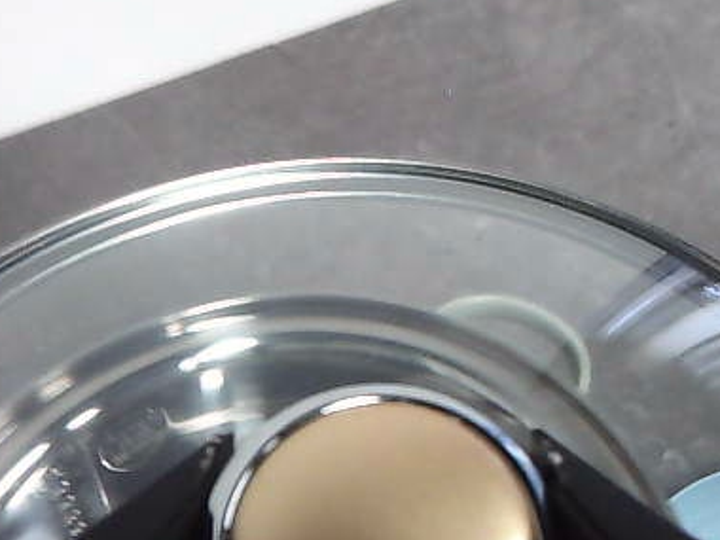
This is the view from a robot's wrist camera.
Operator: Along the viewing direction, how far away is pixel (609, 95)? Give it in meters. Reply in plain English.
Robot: In this image, the depth of pixel (609, 95) is roughly 0.68 meters.
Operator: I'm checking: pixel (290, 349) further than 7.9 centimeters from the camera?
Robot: yes
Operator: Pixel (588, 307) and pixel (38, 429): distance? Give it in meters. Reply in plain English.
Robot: The distance of pixel (588, 307) from pixel (38, 429) is about 0.11 meters.
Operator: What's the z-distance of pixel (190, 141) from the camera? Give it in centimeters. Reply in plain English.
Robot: Pixel (190, 141) is at a depth of 65 centimeters.
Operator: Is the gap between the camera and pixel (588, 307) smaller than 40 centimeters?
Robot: yes
